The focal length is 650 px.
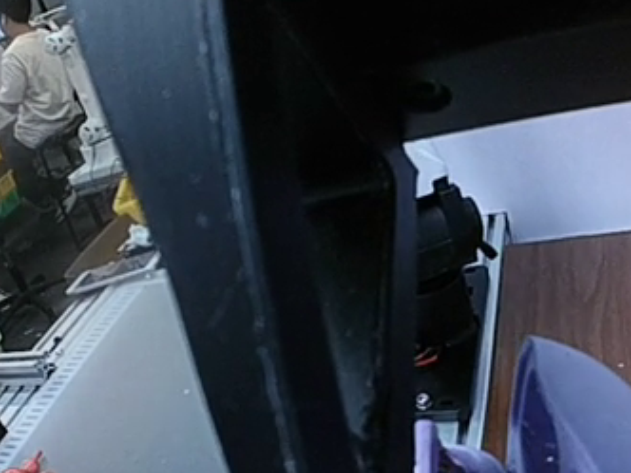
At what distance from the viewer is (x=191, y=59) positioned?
0.158ft

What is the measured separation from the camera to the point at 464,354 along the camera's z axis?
49.0 centimetres

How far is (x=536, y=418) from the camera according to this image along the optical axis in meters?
0.081

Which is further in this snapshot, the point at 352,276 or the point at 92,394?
the point at 92,394

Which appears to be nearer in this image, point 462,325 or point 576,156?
point 462,325

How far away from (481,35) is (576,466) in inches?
2.29

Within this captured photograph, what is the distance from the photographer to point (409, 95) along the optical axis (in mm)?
97

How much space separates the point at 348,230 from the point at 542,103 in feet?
0.134

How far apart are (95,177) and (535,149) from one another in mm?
965

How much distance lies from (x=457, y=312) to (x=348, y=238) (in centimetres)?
44.1

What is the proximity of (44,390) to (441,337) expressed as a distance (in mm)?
456

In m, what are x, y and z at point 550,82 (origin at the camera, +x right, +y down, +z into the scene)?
(0.035, -0.024, 0.093)

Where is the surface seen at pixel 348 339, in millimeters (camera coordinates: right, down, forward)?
(4, 11, 68)

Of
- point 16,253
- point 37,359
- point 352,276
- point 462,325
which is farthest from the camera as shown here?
point 16,253

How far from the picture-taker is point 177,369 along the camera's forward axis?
0.633m

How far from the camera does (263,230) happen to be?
4.7cm

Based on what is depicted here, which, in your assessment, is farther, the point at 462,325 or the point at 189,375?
the point at 189,375

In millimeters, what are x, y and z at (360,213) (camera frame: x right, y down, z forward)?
(6, -3, 83)

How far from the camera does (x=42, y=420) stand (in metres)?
0.624

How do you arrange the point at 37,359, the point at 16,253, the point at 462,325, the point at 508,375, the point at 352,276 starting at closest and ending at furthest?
1. the point at 352,276
2. the point at 508,375
3. the point at 462,325
4. the point at 37,359
5. the point at 16,253

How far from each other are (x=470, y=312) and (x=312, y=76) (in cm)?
47.3

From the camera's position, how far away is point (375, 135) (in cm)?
8.4

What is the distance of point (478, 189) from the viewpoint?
0.670m
